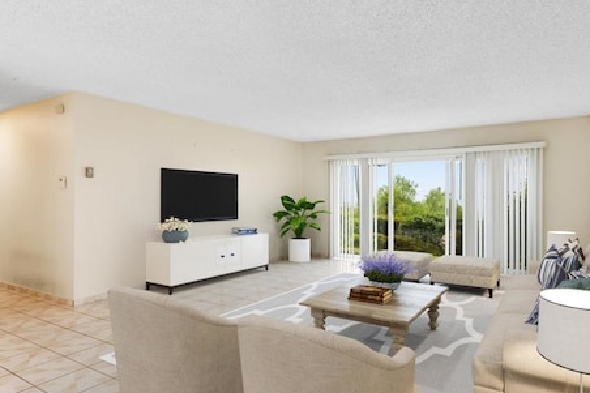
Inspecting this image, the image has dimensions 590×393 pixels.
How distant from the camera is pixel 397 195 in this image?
7.85 meters

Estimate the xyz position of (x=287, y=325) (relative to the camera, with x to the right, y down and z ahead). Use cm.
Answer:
(-3, 50, 158)

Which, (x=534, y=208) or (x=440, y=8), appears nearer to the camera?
(x=440, y=8)

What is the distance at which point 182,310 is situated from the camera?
78.6 inches

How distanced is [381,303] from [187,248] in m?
2.99

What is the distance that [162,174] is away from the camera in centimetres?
580

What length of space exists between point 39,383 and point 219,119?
4.30 m

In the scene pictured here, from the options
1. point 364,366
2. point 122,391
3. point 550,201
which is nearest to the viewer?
point 364,366

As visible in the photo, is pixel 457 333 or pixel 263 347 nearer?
pixel 263 347

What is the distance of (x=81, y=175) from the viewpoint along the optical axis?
15.8ft

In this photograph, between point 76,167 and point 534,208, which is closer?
point 76,167

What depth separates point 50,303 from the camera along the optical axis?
4.91 m

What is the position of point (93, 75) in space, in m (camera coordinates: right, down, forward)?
(-2.08, -1.26, 4.08)

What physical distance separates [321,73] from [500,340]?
2.73m

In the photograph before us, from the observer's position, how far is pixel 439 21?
8.90ft

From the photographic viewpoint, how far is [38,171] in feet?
17.1

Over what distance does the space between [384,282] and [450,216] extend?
11.8ft

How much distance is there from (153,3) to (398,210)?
631cm

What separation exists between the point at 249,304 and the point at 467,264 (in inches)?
115

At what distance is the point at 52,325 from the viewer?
4.09 metres

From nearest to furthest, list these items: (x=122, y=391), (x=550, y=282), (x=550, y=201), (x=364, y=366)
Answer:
(x=364, y=366)
(x=122, y=391)
(x=550, y=282)
(x=550, y=201)

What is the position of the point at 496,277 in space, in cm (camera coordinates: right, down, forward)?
(269, 107, 531)

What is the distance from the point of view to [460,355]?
331cm
